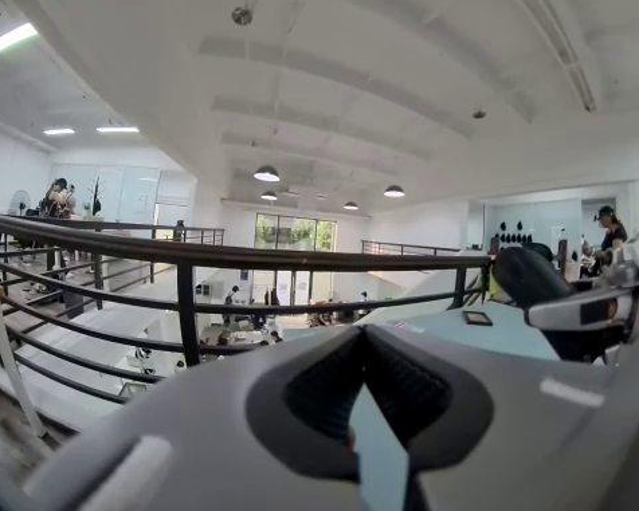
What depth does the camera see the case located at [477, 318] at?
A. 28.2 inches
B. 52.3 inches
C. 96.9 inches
A.
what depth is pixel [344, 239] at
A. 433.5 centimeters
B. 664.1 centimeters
B.
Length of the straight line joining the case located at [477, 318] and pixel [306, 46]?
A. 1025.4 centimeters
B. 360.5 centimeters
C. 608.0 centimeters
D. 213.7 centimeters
B.
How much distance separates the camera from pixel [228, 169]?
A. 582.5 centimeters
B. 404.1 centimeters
A.
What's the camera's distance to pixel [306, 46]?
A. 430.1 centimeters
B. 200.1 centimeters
B.
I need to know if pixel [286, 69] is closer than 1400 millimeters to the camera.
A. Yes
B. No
B.
